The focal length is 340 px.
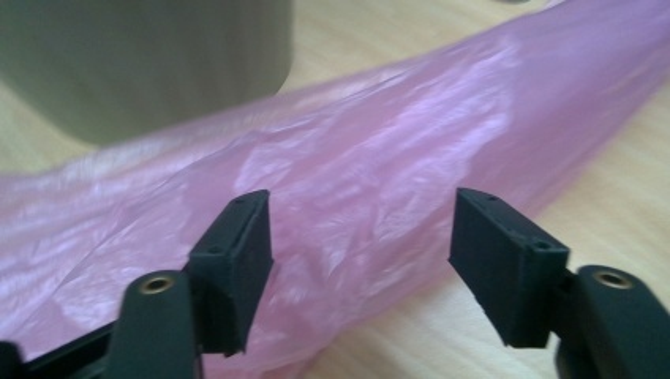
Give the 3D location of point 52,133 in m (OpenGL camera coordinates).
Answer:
(-0.154, 0.031, -0.187)

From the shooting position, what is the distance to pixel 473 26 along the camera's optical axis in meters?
0.249

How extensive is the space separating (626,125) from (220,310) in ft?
0.800

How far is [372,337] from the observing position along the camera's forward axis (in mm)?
137

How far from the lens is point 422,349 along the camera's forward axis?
135 millimetres

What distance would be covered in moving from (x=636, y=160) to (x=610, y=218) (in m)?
0.047

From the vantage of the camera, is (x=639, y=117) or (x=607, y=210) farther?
(x=639, y=117)

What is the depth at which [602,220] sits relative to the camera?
0.169 metres

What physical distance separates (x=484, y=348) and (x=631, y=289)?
3.44 inches

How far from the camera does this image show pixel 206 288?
0.067 meters

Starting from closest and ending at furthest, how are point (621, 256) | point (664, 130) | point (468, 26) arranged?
point (621, 256) < point (664, 130) < point (468, 26)

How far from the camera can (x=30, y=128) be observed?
0.617ft

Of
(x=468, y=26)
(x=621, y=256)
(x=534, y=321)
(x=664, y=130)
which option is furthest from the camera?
(x=468, y=26)

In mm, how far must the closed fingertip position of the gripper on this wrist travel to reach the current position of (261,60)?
116

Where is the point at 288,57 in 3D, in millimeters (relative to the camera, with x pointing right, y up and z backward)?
(-28, 80, -208)

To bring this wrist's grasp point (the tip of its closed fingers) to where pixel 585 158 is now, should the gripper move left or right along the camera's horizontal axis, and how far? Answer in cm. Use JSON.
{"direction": "right", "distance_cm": 12.4}

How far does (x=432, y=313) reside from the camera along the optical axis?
14.3 cm

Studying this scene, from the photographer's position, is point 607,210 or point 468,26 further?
point 468,26

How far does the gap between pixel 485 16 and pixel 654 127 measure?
13.2 cm

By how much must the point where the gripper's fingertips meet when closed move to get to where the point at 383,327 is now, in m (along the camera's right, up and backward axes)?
(0.011, -0.050, -0.027)

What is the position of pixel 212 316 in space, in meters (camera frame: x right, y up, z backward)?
(-0.024, -0.025, -0.068)

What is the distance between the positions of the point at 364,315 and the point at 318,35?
0.191 metres

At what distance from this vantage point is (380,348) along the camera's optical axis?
13.4cm

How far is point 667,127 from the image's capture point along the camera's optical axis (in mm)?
202

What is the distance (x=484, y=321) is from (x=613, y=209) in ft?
0.314

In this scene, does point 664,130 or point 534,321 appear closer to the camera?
point 534,321

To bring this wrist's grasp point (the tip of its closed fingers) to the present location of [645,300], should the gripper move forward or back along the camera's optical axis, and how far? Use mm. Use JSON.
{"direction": "back", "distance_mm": 53}
